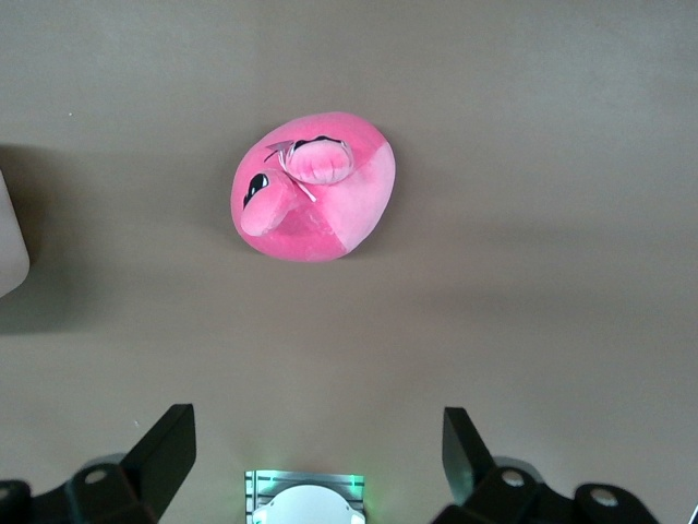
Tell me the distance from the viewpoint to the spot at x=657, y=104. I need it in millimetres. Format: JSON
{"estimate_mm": 502}

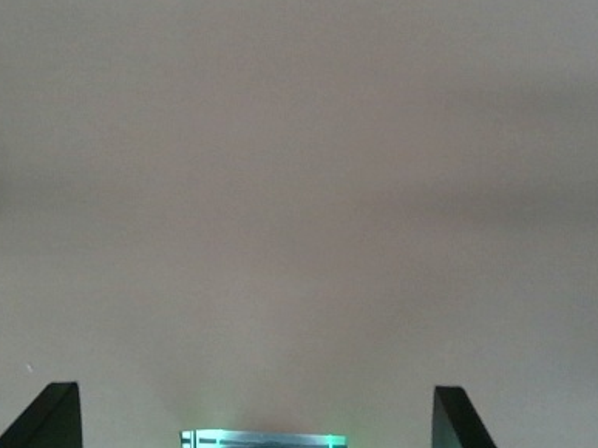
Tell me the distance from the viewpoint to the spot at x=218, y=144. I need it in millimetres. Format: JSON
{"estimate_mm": 557}

